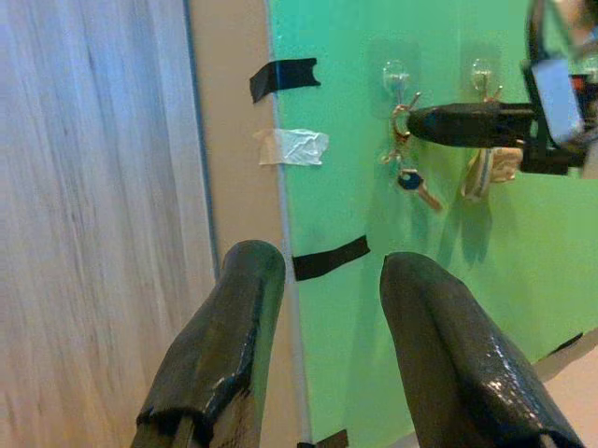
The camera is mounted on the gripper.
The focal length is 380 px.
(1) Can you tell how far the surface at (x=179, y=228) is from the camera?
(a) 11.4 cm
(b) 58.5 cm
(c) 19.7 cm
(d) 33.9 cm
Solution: (d) 33.9 cm
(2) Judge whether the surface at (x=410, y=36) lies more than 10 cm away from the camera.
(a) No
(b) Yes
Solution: (b) Yes
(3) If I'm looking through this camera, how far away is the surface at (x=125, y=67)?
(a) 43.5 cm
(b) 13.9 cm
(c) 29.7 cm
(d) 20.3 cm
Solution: (c) 29.7 cm
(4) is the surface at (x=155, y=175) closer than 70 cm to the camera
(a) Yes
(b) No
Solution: (a) Yes
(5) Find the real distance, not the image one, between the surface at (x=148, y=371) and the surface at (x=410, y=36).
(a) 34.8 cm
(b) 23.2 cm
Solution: (a) 34.8 cm
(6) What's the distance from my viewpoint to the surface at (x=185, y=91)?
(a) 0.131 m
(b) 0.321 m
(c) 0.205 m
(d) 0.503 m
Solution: (b) 0.321 m
